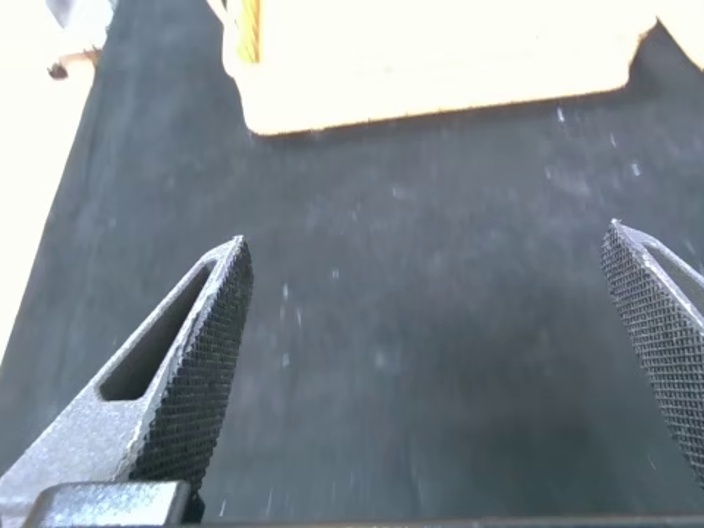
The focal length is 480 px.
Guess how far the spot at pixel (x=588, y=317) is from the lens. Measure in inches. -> About 13.2 inches.
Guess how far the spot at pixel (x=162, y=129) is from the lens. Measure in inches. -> About 19.7 inches.
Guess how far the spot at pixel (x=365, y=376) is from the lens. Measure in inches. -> About 13.0 inches.
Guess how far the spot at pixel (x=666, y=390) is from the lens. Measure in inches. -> About 3.7 inches.
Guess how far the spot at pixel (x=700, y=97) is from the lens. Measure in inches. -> About 17.4 inches.
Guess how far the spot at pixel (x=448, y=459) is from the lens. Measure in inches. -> About 11.5 inches.
